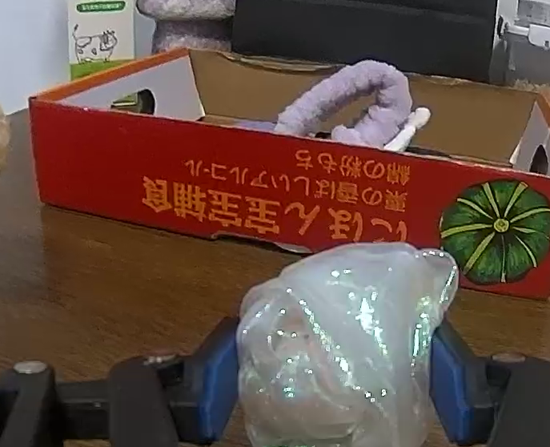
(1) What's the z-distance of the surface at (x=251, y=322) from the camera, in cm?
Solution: 12.2 centimetres
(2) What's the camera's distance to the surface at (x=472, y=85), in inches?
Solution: 18.3 inches
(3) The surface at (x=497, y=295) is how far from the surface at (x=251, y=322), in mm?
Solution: 215 millimetres
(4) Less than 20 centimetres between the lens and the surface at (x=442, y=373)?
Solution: yes
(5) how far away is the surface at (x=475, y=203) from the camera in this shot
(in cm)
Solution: 28.0 centimetres
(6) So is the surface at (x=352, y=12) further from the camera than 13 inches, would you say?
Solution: yes
